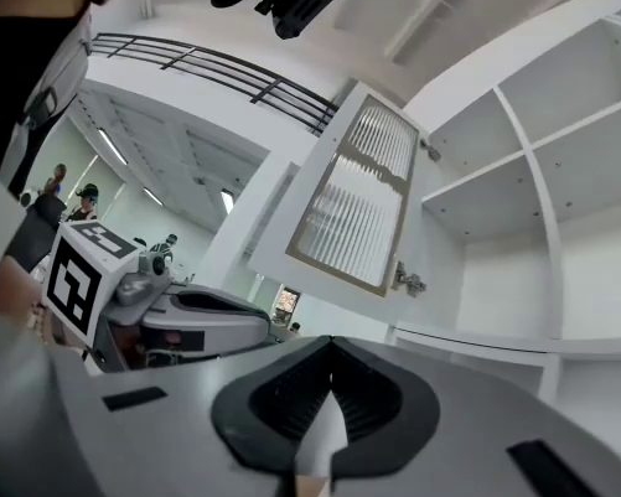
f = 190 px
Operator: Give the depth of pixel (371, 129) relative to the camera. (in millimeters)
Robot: 427 millimeters
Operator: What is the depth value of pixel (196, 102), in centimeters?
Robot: 147.9 centimeters
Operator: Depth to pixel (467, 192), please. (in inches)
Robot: 12.7 inches
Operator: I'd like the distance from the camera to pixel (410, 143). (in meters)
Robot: 0.464 meters
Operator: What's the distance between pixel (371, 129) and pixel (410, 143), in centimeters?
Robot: 14.3 centimeters
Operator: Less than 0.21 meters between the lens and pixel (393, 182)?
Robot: no
